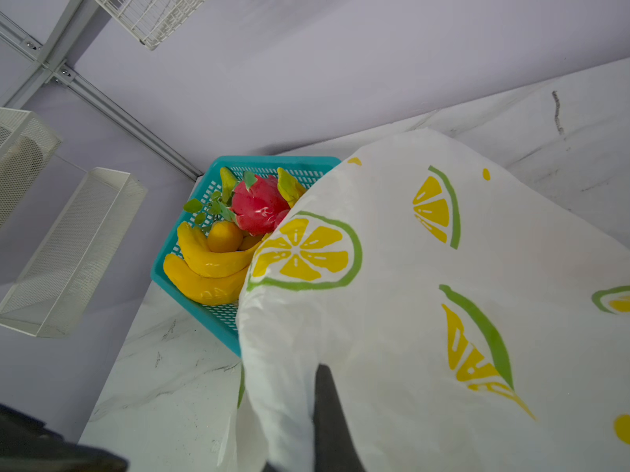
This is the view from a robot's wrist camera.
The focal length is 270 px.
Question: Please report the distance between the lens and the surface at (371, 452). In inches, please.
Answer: Roughly 4.4 in.

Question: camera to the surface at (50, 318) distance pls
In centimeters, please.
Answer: Estimated at 46.3 cm.

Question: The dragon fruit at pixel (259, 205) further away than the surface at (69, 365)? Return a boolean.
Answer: false

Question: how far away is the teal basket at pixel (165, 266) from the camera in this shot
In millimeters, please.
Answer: 434 mm from the camera.

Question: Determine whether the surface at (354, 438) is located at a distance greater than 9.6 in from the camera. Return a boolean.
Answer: false

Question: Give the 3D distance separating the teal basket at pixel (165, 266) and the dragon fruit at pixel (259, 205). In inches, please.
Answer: They're about 7.6 in apart.

